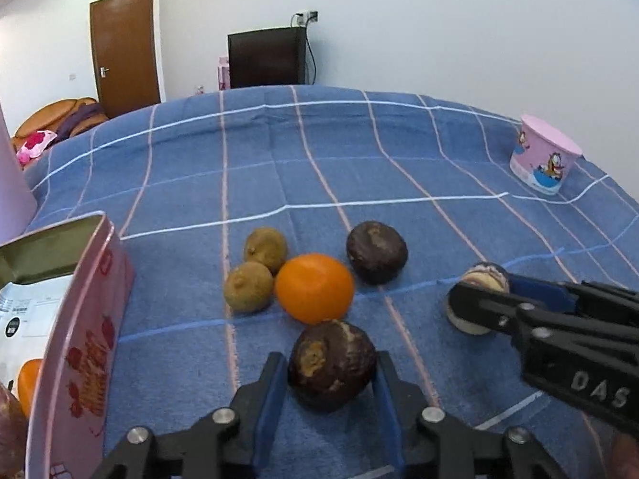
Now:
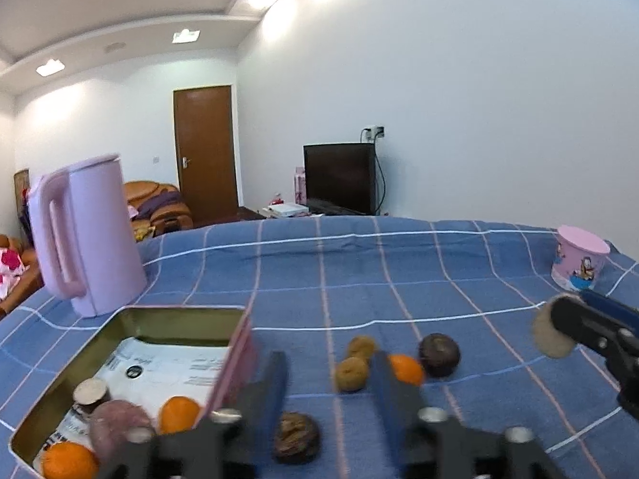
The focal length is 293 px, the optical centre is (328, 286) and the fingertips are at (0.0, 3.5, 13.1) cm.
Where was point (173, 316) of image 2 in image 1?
[51, 240]
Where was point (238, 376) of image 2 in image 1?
[94, 310]
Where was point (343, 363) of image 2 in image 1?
[236, 272]
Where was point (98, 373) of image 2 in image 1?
out of view
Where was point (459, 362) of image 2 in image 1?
[405, 263]
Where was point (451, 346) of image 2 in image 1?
[393, 240]
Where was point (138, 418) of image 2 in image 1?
out of view
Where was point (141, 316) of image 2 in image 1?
[16, 252]
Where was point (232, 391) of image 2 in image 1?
[83, 334]
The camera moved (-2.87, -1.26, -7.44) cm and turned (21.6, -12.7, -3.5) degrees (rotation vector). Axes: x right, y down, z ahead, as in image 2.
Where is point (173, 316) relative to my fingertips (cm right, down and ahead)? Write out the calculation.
Match in image 1: (51, 240)
Lens distortion: too large to triangulate
Depth: about 25.3 cm
Right of the camera: about -14.9 cm
Down from the camera: about 2.9 cm
From the fingertips = (right, down, depth) - fingertips = (-14.9, 2.9, 25.3) - (0.0, 3.5, 13.1) = (-14.9, -0.6, 12.2) cm
If I closed now, would that point be between the fingertips? no
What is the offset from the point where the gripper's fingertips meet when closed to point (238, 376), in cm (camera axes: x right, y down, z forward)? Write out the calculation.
Match in image 1: (94, 310)
Lens distortion: too large to triangulate
Depth: about 19.8 cm
Right of the camera: about -6.5 cm
Down from the camera: about 6.6 cm
From the fingertips = (right, down, depth) - fingertips = (-6.5, 6.6, 19.8) - (0.0, 3.5, 13.1) = (-6.5, 3.1, 6.7) cm
If I closed now, would that point be between the fingertips? no
